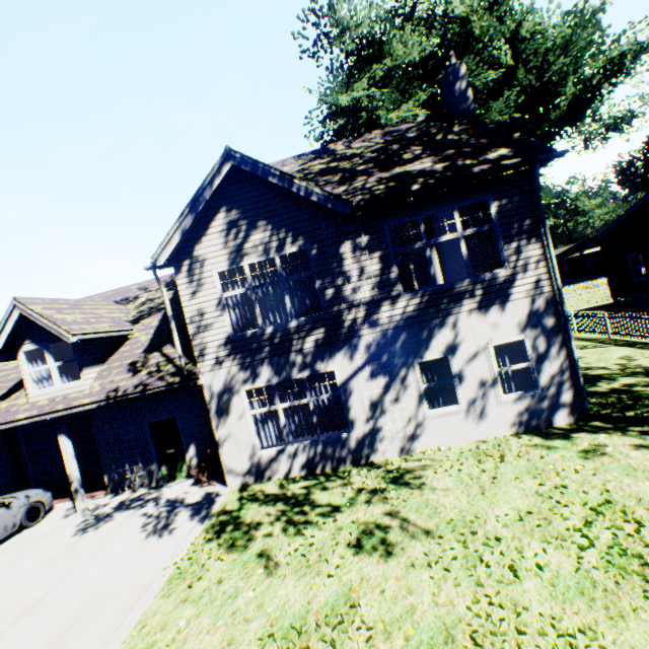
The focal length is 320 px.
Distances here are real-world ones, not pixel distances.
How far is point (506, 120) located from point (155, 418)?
42706mm

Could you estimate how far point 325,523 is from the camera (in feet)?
22.6

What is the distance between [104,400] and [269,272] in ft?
20.4

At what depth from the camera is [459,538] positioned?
5.52 metres

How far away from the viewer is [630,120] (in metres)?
33.8

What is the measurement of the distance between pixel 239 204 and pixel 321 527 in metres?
8.40

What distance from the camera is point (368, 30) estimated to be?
30.6 m

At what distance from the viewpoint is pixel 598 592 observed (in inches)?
164

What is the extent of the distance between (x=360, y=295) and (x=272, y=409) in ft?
13.6

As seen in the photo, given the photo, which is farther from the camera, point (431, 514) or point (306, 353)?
point (306, 353)

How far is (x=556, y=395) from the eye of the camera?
8625 millimetres

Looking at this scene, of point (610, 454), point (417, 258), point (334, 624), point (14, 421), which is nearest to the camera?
point (334, 624)

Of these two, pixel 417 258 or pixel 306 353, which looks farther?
pixel 417 258

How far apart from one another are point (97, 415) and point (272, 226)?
901 cm

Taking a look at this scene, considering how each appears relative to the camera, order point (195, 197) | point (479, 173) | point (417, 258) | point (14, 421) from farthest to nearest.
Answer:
point (417, 258), point (14, 421), point (195, 197), point (479, 173)

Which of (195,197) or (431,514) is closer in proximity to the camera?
(431,514)

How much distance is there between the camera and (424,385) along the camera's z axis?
29.2 feet

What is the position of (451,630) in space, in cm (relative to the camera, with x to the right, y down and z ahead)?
(162, 389, 413)

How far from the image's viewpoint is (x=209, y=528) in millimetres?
7766

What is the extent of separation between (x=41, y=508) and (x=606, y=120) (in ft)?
181

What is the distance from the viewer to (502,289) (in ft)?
28.3

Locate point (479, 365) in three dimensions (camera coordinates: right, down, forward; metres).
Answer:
(4.19, 1.11, 8.79)

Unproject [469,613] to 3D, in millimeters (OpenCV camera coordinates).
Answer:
(1913, 3820, 4297)
